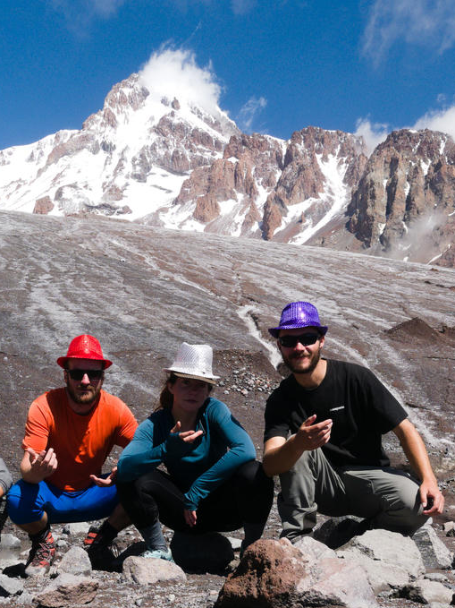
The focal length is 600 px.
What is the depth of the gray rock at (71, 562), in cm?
459.8
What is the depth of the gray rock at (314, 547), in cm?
388.5
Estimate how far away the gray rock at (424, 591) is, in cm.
351.8
